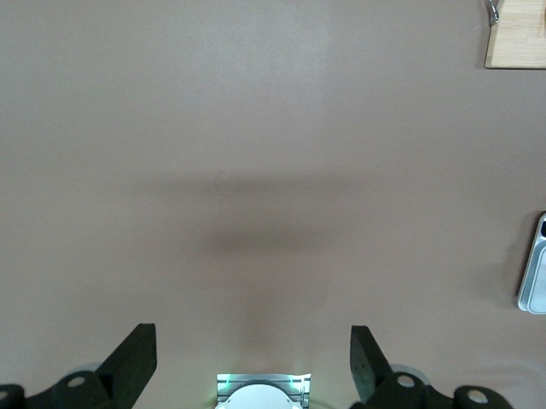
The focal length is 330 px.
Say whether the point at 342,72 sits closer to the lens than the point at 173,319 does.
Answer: yes
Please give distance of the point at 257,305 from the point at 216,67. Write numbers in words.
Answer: forty-three centimetres
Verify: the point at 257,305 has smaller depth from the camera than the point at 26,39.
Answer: no
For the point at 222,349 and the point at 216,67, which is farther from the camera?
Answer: the point at 222,349
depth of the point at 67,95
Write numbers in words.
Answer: fifty-one centimetres
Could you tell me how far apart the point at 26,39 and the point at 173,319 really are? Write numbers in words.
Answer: fifty-two centimetres
